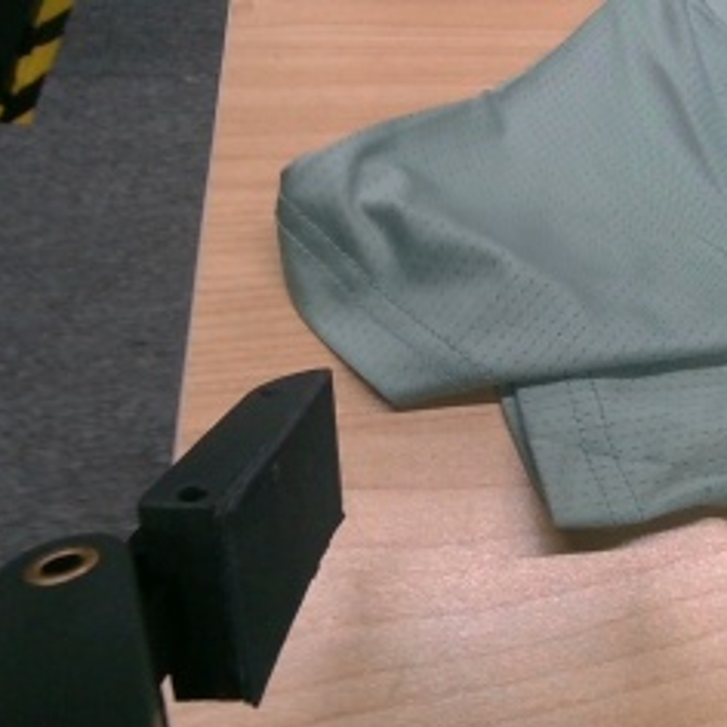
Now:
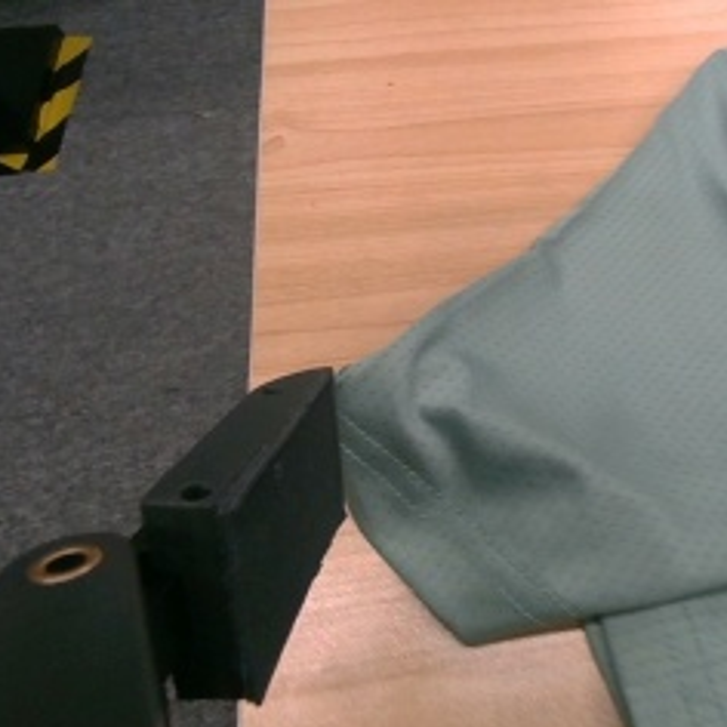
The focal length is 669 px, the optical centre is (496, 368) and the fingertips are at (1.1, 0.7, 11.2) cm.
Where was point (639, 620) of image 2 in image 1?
[548, 390]
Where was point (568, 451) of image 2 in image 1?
[492, 243]
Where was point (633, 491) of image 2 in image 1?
[549, 278]
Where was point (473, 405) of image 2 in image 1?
[410, 201]
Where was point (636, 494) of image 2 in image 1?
[551, 281]
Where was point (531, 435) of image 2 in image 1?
[460, 229]
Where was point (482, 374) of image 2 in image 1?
[421, 183]
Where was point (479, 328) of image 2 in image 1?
[421, 151]
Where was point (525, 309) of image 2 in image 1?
[467, 145]
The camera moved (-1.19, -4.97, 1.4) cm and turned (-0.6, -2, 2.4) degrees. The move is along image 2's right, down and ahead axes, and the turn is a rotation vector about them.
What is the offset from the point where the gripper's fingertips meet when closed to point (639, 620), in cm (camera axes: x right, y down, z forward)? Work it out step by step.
Match in image 1: (548, 390)
Lens distortion: small
Without the rotation = (548, 390) rotated by (0.6, 2, -2.4) degrees = (572, 380)
Parallax in y = 380 − 620 = -240 px
Pixels from centre = 380 − 368 = 12 px
Depth = (focal length × move down − pixels from centre × move ahead) ÷ parallax = (669 × (-4.97) − 12 × 1.4) ÷ (-240) = (-3324.93 − 16.8) ÷ (-240) = -3341.73 ÷ (-240) = 13.9 cm
Right of the camera = (x − centre x) × depth ÷ focal length = (639 − 496) × 13.9 ÷ 669 = 3.0 cm
Down from the camera = (y − centre y) × depth ÷ focal length = (620 − 368) × 13.9 ÷ 669 = 5.2 cm
From the fingertips = (right, down, depth) − fingertips = (3.0, 5.2, 13.9) − (1.1, 0.7, 11.2) = (1.9, 4.5, 2.7) cm
Would the fingertips close on that exact spot? no
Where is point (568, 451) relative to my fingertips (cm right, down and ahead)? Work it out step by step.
Match in image 1: (492, 243)
Lens distortion: small
Without the rotation = (492, 243) rotated by (0.6, 2, -2.4) degrees = (510, 235)
Parallax in y = 235 − 451 = -216 px
Pixels from centre = 235 − 368 = -133 px
Depth = (focal length × move down − pixels from centre × move ahead) ÷ parallax = (669 × (-4.97) − (-133) × 1.4) ÷ (-216) = (-3324.93 − (-186.2)) ÷ (-216) = -3138.73 ÷ (-216) = 14.5 cm
Right of the camera = (x − centre x) × depth ÷ focal length = (568 − 496) × 14.5 ÷ 669 = 1.6 cm
Down from the camera = (y − centre y) × depth ÷ focal length = (451 − 368) × 14.5 ÷ 669 = 1.8 cm
From the fingertips = (right, down, depth) − fingertips = (1.6, 1.8, 14.5) − (1.1, 0.7, 11.2) = (0.5, 1.1, 3.3) cm
Would the fingertips close on that exact spot? no
